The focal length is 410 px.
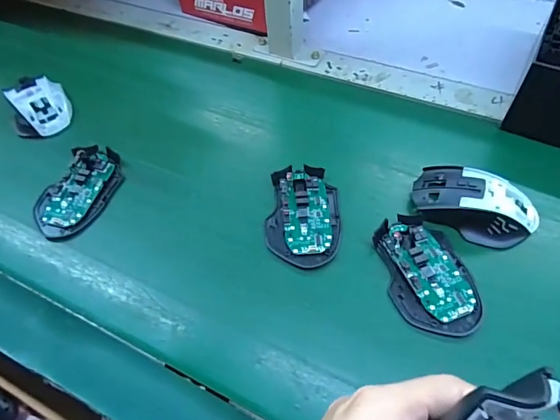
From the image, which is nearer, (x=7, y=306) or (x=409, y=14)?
(x=7, y=306)

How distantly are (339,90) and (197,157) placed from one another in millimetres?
202

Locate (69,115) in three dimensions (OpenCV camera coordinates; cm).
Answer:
(-26.4, -11.9, 51.9)

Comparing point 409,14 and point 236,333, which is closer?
point 236,333

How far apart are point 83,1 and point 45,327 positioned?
579 mm

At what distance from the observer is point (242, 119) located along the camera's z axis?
0.51m

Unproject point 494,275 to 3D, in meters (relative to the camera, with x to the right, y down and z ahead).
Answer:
(0.192, 0.059, 0.370)

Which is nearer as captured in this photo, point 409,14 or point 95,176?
point 95,176

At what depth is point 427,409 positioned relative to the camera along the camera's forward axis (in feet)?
0.57

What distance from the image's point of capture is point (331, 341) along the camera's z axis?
34.3 centimetres

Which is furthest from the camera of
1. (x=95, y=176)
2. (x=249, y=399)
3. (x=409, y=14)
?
(x=409, y=14)

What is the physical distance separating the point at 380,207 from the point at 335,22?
346 millimetres

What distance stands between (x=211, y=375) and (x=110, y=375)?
8.4 centimetres

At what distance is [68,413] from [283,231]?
1.054ft

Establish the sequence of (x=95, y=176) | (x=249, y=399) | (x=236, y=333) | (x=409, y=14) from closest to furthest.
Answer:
(x=249, y=399) → (x=236, y=333) → (x=95, y=176) → (x=409, y=14)

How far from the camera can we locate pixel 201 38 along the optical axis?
615 millimetres

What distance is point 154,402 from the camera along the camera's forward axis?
1.073ft

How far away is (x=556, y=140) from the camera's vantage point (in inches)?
17.14

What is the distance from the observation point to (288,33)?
1.767 ft

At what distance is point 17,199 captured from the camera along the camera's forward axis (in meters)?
0.47

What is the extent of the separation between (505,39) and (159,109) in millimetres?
480

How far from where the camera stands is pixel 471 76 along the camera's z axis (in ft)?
1.76

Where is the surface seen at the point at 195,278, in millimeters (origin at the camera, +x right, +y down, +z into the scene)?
(-80, 65, 393)
